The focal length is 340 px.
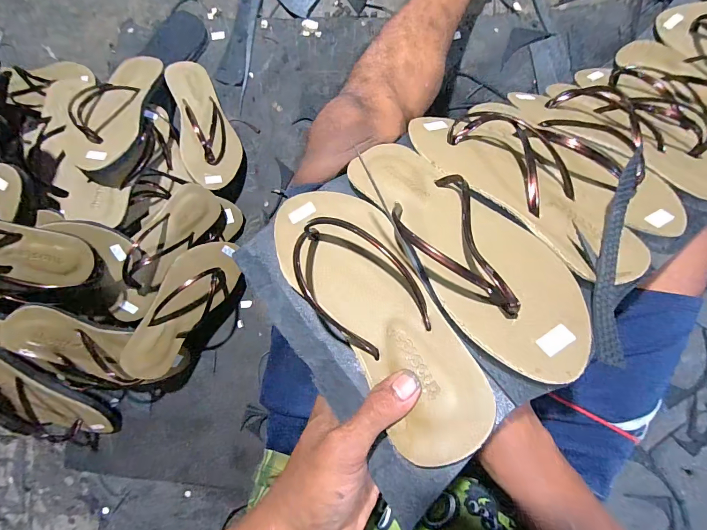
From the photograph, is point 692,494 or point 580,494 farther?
point 692,494

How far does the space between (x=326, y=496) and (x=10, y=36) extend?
97.6 cm

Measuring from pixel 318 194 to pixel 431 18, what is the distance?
0.308m

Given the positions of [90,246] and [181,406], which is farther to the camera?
[181,406]

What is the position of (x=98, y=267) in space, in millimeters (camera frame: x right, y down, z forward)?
(-356, 3, 477)

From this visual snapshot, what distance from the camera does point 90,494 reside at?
606 mm

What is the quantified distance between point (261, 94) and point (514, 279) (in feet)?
1.786

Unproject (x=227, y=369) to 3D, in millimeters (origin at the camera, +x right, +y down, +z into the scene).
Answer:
(-225, 188, 613)

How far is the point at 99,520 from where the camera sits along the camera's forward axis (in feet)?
1.992

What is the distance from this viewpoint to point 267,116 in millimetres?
602

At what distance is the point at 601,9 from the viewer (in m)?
0.545

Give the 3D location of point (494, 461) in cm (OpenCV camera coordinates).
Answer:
(10.4, 14.5, 25.2)

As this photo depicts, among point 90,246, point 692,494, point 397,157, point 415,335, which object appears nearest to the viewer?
point 415,335

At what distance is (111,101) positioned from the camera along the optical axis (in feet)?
1.737

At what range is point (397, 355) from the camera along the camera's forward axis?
0.234 meters

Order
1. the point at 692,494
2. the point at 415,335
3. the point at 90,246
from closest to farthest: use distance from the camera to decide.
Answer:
the point at 415,335
the point at 90,246
the point at 692,494

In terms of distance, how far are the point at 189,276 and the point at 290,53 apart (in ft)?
1.385

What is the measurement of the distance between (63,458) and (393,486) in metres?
0.717

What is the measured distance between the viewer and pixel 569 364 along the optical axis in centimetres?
21.6

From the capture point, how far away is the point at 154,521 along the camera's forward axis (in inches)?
23.71

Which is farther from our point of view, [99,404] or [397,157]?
[99,404]

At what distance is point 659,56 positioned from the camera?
0.502m

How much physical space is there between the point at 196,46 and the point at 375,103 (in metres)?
0.452
